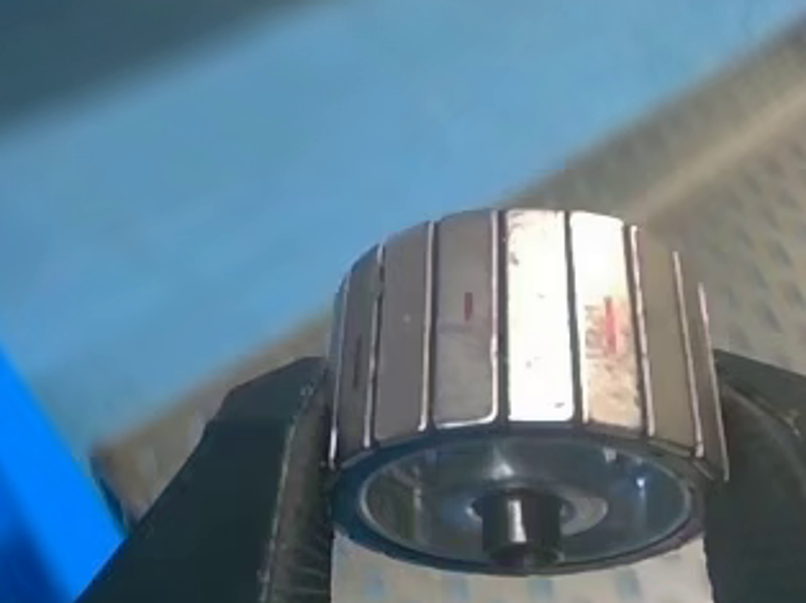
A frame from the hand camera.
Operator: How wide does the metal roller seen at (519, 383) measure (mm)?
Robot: Somewhere near 36 mm.
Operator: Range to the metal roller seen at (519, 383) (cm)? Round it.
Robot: Somewhere near 9 cm.
